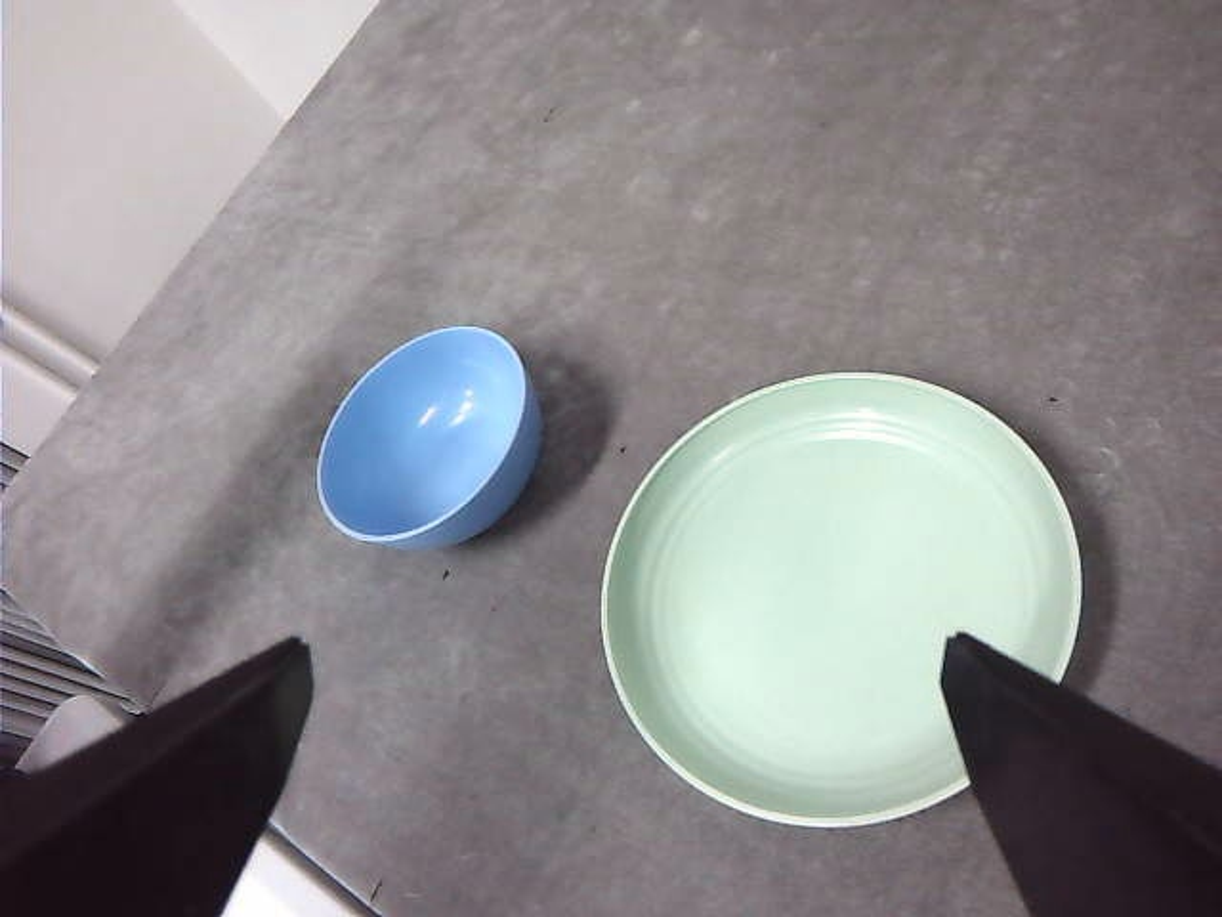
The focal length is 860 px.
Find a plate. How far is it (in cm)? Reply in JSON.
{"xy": [841, 595], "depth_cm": 37.3}
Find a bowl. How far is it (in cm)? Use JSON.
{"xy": [430, 465], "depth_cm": 51.3}
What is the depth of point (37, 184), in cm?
110.0
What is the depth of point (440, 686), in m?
0.444
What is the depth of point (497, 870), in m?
0.384
